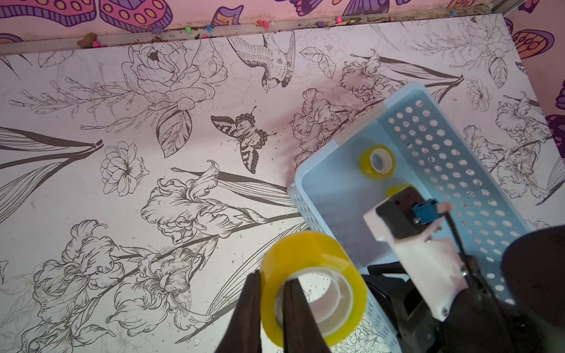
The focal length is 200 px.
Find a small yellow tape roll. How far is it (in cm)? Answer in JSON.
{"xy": [375, 172], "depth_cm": 29.8}
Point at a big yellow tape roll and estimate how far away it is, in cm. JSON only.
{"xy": [307, 251], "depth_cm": 8.5}
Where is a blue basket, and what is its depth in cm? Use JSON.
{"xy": [332, 193], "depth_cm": 29.1}
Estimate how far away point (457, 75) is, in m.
0.369
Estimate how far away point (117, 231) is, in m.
0.240
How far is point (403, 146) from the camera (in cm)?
30.8
